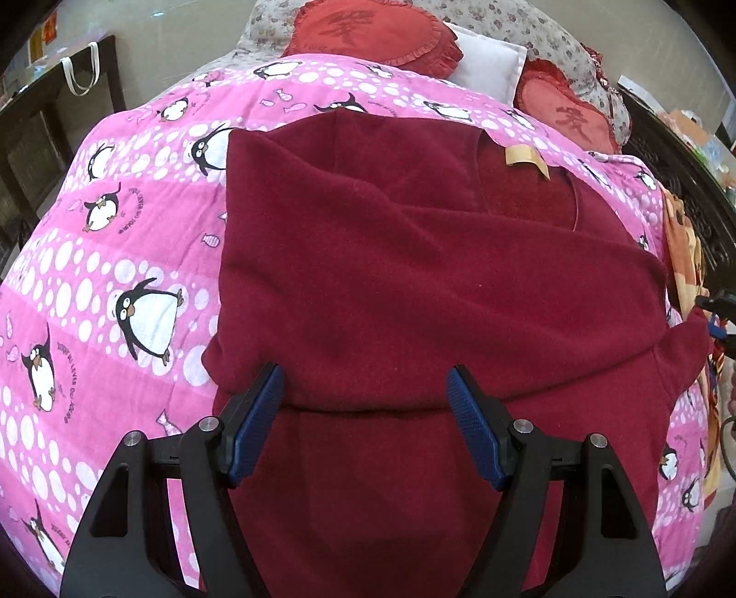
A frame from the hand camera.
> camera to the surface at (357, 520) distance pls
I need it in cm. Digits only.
10.1
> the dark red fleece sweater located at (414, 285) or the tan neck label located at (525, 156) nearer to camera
dark red fleece sweater
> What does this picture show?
Two black gripper arms with blue pads are in front of a partly folded dark red garment lying on pink penguin-print bedding, with cushions behind it.
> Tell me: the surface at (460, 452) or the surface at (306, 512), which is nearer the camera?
surface at (306, 512)
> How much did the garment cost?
The photo can't tell me that.
